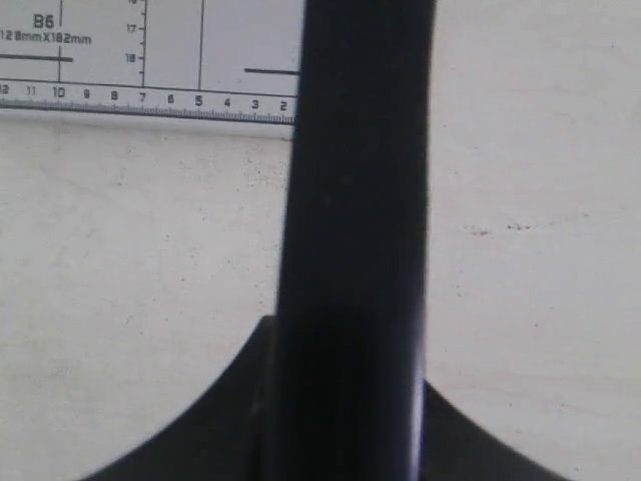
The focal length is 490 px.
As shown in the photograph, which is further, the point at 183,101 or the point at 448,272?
the point at 448,272

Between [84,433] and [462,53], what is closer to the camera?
[462,53]

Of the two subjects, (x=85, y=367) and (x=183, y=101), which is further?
(x=85, y=367)

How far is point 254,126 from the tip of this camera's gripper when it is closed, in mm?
88

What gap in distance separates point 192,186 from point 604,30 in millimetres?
183

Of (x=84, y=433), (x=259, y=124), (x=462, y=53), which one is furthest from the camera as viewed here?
(x=84, y=433)

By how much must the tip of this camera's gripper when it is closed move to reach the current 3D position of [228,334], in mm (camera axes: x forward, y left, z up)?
(102, 40, -19)

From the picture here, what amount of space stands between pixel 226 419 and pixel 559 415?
197mm

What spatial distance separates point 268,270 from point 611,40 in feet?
0.562

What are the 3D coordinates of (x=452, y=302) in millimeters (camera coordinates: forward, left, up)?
(216, -58, -36)

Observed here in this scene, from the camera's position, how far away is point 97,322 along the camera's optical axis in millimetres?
224

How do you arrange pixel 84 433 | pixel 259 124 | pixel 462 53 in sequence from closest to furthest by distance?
pixel 259 124 → pixel 462 53 → pixel 84 433

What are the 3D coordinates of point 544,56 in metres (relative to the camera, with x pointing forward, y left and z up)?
(0.205, -0.093, 0.067)

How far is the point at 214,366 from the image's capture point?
0.223 metres

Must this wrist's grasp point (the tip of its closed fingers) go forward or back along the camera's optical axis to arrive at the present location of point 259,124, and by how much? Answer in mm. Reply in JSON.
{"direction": "forward", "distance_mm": 55}

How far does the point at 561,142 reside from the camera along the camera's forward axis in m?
0.208

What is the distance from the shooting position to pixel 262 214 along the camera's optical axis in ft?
0.710

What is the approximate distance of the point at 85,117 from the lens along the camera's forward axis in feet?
0.587

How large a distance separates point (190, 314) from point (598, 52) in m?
0.205

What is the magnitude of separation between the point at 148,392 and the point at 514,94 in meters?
0.206

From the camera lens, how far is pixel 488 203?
211mm

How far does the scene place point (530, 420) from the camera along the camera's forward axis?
219mm

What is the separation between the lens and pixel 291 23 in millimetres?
172

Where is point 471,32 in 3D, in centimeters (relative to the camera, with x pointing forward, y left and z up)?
(20.6, -6.3, 7.8)

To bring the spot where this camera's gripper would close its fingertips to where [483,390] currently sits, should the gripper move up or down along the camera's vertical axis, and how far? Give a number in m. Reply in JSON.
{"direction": "down", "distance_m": 0.043}

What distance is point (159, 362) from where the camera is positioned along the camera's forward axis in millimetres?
224

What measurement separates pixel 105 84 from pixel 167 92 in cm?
2.2
